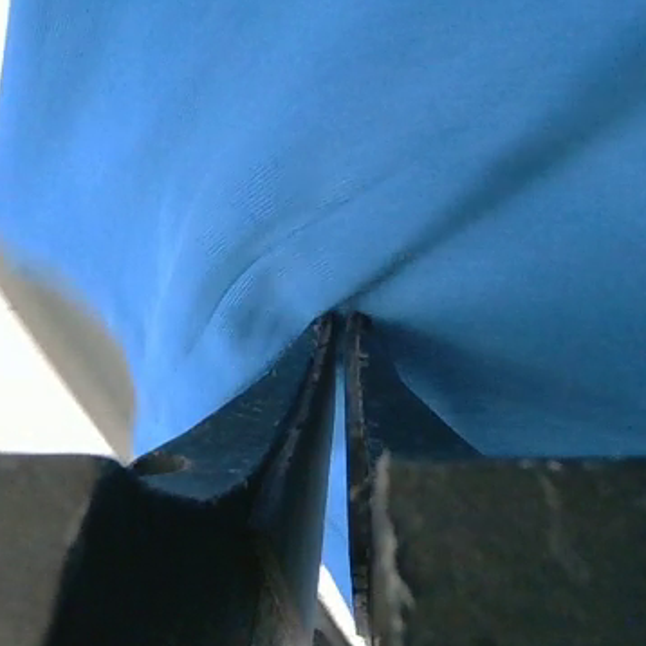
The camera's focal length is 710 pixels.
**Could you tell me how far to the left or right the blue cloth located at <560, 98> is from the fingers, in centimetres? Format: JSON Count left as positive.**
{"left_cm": -3.2}

